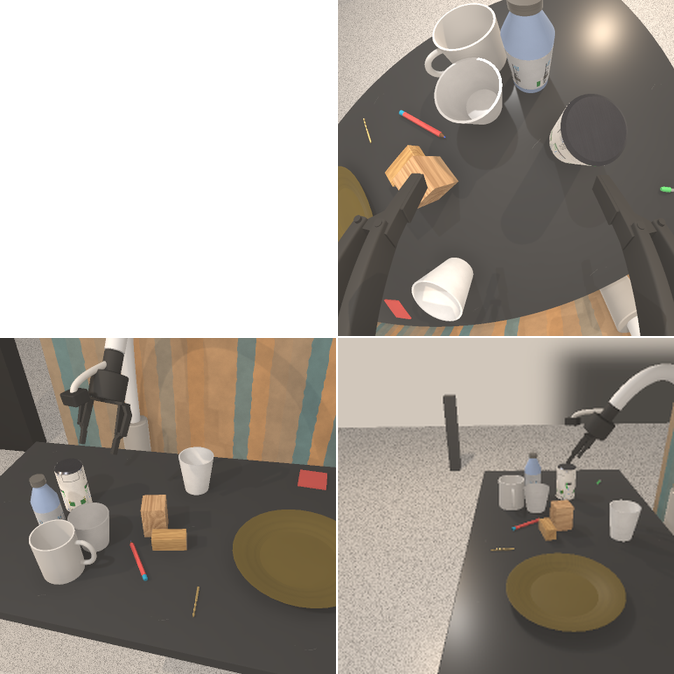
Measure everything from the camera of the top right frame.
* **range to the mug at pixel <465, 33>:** 24 cm
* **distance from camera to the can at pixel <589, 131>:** 14 cm
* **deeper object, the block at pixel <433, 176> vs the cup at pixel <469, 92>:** The cup
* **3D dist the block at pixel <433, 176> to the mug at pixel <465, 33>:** 24 cm
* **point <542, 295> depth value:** 28 cm
